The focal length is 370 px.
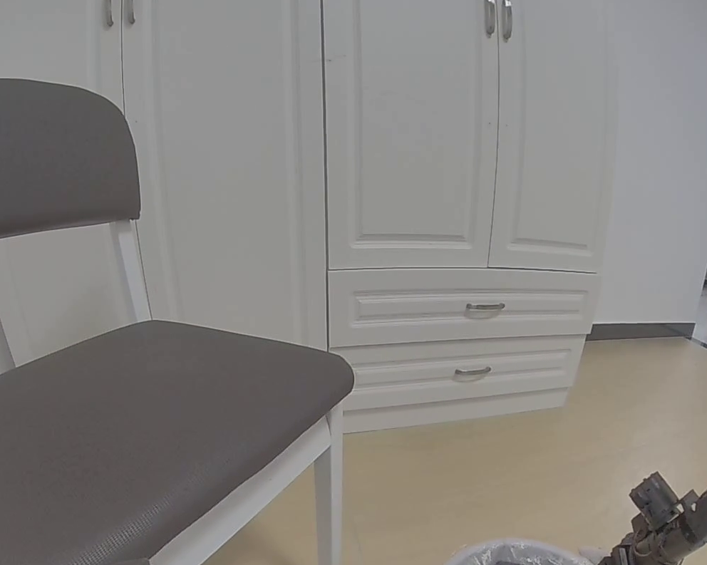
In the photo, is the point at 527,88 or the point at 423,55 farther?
the point at 527,88

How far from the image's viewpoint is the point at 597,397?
117.7 centimetres

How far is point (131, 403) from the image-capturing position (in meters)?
0.26

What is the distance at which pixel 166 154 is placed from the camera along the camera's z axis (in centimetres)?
70.3

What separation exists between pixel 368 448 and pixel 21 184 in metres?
0.89

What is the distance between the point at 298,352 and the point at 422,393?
667 millimetres

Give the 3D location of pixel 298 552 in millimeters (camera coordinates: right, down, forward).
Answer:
(-94, 485, 546)

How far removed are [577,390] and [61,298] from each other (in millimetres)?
1619

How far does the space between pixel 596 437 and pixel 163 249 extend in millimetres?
1257

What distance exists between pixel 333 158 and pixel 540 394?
0.90 meters

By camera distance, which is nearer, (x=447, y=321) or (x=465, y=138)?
(x=465, y=138)

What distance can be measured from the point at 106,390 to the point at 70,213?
283mm

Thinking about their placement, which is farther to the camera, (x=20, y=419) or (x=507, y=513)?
(x=507, y=513)

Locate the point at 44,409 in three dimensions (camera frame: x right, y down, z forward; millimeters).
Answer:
(-273, 95, 246)

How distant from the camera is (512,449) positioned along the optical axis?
0.88m

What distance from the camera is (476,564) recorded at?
1.028 ft

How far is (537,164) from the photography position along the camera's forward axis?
0.89 metres

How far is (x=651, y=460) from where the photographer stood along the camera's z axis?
31.90 inches

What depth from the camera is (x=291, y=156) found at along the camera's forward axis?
2.504 ft

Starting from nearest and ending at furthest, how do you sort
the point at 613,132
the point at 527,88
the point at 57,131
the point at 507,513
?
1. the point at 57,131
2. the point at 507,513
3. the point at 527,88
4. the point at 613,132

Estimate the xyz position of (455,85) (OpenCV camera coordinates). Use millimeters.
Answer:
(228, -445, 808)

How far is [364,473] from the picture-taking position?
30.93 inches

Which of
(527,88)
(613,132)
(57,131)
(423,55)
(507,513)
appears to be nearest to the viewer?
(57,131)
